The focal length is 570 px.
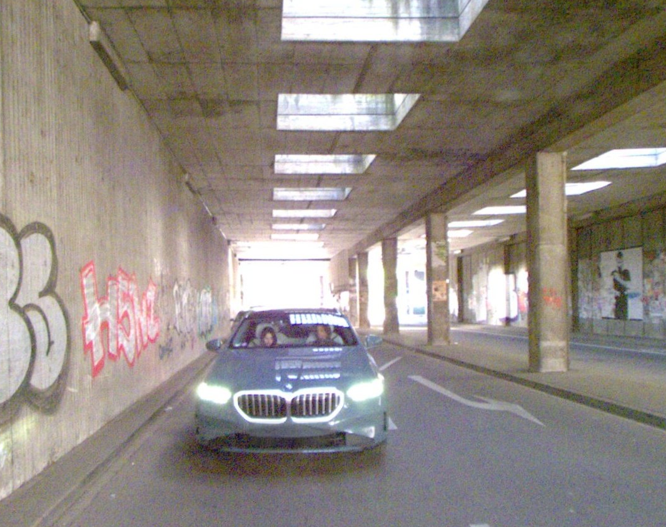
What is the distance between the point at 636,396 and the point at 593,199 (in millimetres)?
12894

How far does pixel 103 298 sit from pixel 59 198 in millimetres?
1756

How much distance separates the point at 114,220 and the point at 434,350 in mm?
11569

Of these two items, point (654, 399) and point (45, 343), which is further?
point (654, 399)

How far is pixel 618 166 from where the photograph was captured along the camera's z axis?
1600cm

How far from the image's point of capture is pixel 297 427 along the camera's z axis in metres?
4.82

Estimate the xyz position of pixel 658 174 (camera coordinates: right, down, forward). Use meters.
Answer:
(8.72, -2.33, 16.91)

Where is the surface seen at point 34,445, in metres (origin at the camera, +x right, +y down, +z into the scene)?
(-2.67, 1.61, 4.68)

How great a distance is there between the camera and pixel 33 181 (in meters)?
4.99

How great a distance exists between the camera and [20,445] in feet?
14.5

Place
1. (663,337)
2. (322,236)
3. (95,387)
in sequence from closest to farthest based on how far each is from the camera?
(95,387) < (663,337) < (322,236)

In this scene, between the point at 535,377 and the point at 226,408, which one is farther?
the point at 535,377

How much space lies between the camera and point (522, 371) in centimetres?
1205

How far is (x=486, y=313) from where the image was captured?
36606 mm

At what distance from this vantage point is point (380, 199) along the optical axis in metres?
18.5

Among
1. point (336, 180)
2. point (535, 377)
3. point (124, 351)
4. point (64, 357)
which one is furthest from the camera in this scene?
point (336, 180)

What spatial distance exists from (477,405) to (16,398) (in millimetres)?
6744

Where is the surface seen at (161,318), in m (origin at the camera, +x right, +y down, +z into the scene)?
(-3.44, 1.09, 10.82)

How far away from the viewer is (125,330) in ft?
26.2

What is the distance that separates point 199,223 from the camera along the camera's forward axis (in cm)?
1737

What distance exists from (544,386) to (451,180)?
7.26 metres

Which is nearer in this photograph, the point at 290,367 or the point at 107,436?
the point at 290,367

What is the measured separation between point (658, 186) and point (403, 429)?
49.4 feet
